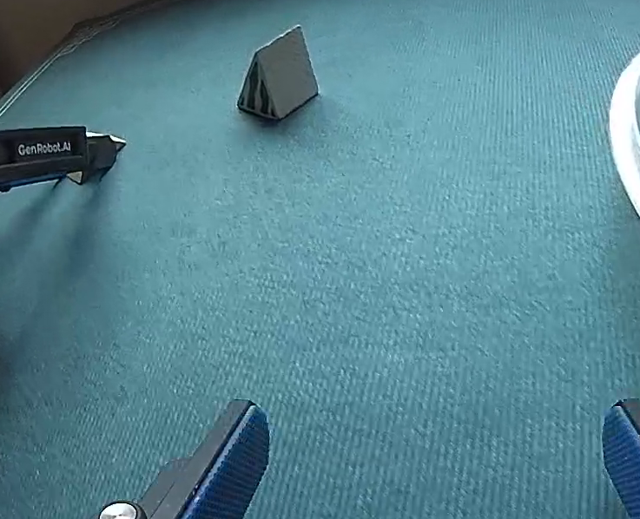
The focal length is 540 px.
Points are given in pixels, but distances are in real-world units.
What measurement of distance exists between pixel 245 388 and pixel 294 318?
30 mm

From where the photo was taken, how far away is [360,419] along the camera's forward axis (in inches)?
5.83

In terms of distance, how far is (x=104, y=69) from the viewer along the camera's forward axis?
1.450ft

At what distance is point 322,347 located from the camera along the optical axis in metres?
0.17

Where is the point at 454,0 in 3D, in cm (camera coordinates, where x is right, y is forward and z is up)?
(8.5, 32.9, 18.0)

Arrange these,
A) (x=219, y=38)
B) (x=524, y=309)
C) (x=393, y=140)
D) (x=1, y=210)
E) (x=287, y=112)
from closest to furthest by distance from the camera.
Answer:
(x=524, y=309) < (x=393, y=140) < (x=287, y=112) < (x=1, y=210) < (x=219, y=38)

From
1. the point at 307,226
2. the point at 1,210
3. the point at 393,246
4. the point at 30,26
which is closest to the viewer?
the point at 393,246

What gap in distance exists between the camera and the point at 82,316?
0.720 ft

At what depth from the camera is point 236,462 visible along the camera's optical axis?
0.338 feet

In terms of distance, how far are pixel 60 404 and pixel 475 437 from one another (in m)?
0.16

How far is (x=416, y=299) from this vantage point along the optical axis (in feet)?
0.56

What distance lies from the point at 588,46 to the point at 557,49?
0.059 feet

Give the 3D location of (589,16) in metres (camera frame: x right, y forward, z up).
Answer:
(0.158, 0.272, 0.152)

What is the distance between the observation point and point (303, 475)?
0.467 ft

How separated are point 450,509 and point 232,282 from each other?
0.12m

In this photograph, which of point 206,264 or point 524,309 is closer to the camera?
point 524,309

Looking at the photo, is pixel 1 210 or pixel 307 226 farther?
pixel 1 210

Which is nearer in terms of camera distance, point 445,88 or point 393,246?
point 393,246

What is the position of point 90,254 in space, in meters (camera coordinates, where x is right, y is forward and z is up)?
(-0.114, 0.247, 0.002)

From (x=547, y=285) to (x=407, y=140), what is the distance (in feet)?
0.33

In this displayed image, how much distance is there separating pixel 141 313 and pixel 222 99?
0.16 meters

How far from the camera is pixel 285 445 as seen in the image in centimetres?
15.0

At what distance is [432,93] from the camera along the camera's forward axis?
9.92 inches
